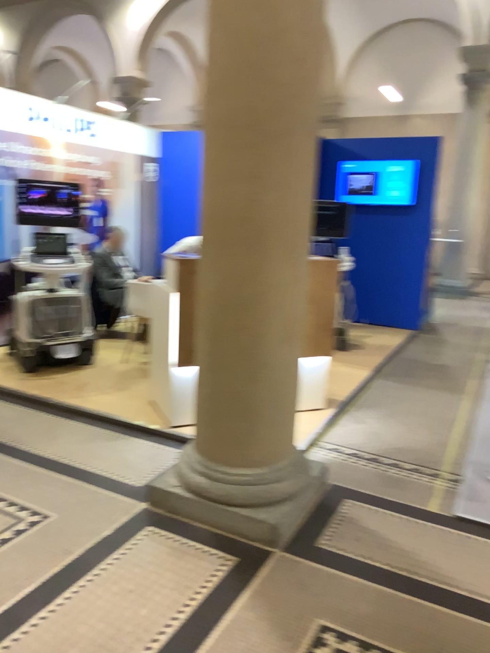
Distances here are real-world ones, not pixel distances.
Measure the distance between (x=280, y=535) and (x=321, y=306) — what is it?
5.67ft

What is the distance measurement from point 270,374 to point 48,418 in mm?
1945

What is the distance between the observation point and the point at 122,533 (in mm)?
2455

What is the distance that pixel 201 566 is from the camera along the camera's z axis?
7.41ft

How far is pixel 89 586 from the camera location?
2.11 m

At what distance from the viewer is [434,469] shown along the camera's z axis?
3.25 m

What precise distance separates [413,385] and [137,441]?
2568 mm

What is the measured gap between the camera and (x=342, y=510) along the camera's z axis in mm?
2742

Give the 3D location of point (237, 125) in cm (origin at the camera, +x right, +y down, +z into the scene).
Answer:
(-3, -82, 229)

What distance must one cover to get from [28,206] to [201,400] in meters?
2.79

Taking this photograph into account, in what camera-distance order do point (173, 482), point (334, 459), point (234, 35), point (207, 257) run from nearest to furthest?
point (234, 35) < point (207, 257) < point (173, 482) < point (334, 459)

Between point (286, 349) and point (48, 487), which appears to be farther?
point (48, 487)

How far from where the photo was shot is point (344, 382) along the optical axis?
4230mm

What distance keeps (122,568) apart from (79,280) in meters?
3.03

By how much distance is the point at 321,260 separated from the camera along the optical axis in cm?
369

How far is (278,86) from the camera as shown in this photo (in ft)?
7.35

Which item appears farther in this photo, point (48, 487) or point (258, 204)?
point (48, 487)

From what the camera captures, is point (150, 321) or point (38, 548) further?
point (150, 321)

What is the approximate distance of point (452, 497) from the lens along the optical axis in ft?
9.59

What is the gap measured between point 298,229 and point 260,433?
96 cm

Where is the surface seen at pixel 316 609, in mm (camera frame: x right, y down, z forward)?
(273, 1093, 2037)

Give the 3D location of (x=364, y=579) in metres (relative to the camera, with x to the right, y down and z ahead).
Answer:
(0.50, 1.07, 2.22)

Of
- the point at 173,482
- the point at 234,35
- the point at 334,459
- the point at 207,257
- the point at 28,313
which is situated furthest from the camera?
the point at 28,313
